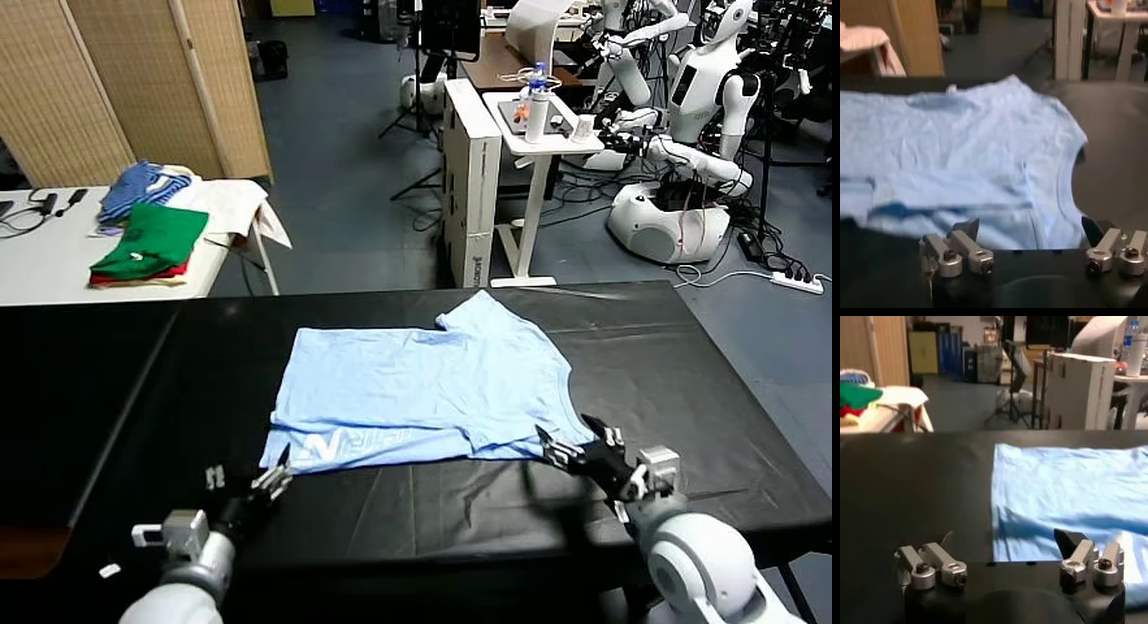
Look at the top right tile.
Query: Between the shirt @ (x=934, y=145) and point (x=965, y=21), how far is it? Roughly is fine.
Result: ~509 cm
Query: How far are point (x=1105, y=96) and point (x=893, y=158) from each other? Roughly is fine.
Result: ~38 cm
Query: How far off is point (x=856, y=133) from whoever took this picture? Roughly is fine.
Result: ~45 cm
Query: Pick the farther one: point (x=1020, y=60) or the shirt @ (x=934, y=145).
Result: point (x=1020, y=60)
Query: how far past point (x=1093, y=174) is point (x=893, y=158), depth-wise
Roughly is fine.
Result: ~6 cm
